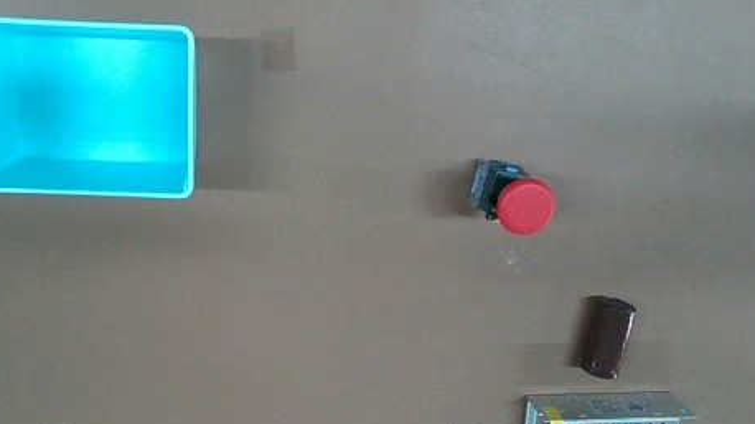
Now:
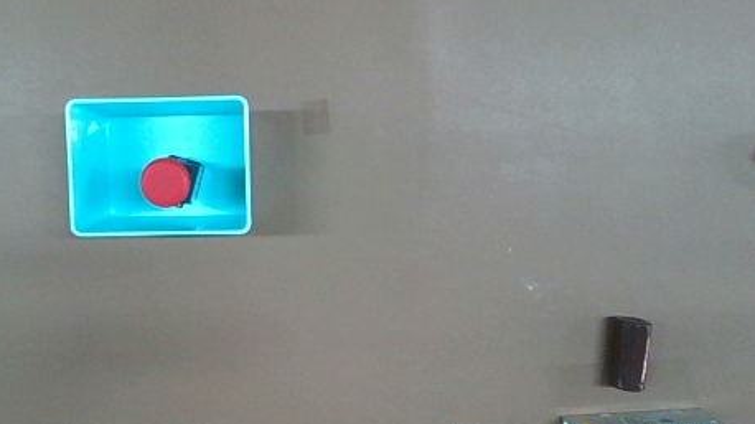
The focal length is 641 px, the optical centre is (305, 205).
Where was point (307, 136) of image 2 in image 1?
[266, 73]
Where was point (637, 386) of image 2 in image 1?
[610, 373]
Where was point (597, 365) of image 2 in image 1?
[570, 345]
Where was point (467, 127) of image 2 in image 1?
[459, 75]
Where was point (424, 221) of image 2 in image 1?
[398, 183]
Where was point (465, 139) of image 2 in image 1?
[455, 89]
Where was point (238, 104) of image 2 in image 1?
[180, 36]
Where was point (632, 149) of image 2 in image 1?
[643, 113]
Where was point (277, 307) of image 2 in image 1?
[222, 271]
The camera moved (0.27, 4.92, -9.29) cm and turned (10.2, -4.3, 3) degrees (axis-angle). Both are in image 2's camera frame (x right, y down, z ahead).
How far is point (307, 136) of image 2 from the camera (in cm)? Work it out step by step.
In image 1: (266, 73)
Lens distortion: small
Corrected for the turn = (266, 73) rotated by (-10.2, 4.3, -3) degrees = (311, 190)
Parallax in y = 190 - 136 = 54 px
Pixels from centre = 190 - 205 = -15 px
Depth = (focal length * move down - pixels from centre * move ahead) / parallax = (641 * 4.92 - (-15) * (-9.29)) / 54 = (3153.72 - 139.35) / 54 = 3014.37 / 54 = 55.8 cm
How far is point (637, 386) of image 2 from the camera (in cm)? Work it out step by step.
In image 1: (610, 373)
Lens distortion: small
Corrected for the turn = (610, 373) rotated by (-10.2, 4.3, -3) degrees = (707, 493)
Parallax in y = 493 - 386 = 107 px
Pixels from centre = 493 - 205 = 288 px
Depth = (focal length * move down - pixels from centre * move ahead) / parallax = (641 * 4.92 - 288 * (-9.29)) / 107 = (3153.72 - (-2675.52)) / 107 = 5829.24 / 107 = 54.5 cm
